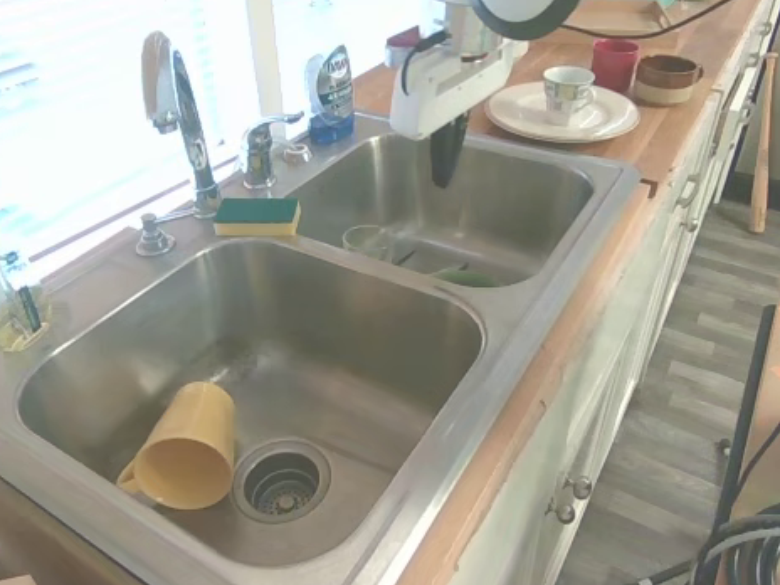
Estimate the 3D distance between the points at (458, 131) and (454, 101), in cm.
5.6
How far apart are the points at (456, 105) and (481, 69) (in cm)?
5.7
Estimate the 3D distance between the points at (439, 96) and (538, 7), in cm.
16.7
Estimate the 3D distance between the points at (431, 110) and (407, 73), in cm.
5.0
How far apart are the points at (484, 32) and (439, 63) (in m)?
0.055
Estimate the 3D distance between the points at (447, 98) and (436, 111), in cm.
2.3
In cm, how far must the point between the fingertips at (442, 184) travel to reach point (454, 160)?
3.8
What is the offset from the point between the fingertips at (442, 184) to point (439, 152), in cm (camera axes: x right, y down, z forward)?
-0.8, -3.3, -3.8
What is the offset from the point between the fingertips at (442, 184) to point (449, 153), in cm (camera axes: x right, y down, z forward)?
0.3, -3.0, -4.4
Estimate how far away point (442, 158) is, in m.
0.760
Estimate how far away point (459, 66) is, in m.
0.676
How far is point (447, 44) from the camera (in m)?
0.655
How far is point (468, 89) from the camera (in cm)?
71.1
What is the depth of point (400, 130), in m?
0.666
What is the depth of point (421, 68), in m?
0.635
